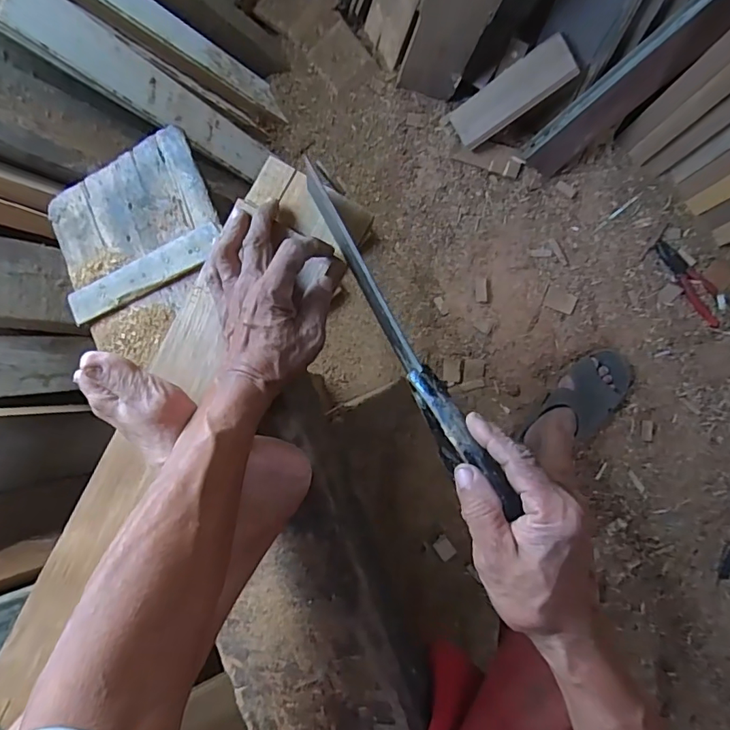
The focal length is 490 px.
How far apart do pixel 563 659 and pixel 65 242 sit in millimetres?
612

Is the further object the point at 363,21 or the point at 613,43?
the point at 363,21

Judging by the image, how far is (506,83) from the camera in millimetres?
893

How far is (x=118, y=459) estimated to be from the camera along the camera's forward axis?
490 millimetres

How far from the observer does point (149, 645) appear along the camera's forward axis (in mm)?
279

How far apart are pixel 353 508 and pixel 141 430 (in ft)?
0.80

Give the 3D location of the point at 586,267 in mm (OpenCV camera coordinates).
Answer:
(452, -198, 993)

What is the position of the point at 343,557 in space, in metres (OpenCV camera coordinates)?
(-0.021, 0.190, 0.481)

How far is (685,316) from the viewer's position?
0.95 meters

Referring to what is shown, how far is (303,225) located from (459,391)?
0.69m

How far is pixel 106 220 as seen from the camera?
0.53 metres

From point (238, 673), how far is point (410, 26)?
1032 millimetres

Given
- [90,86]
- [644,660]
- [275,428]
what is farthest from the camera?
[644,660]

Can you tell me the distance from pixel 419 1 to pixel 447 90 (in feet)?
0.52

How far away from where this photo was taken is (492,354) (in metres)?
1.04

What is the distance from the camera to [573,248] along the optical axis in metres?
1.00

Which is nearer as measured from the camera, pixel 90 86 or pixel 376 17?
pixel 90 86

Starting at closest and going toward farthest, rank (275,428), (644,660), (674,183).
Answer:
1. (275,428)
2. (674,183)
3. (644,660)

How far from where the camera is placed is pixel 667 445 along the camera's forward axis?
0.98 metres

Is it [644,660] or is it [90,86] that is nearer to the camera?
[90,86]

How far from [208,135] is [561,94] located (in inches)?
26.03

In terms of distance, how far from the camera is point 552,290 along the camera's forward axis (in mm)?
1015

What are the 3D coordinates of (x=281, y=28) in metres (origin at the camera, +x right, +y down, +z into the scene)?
(-0.173, -0.699, 1.011)
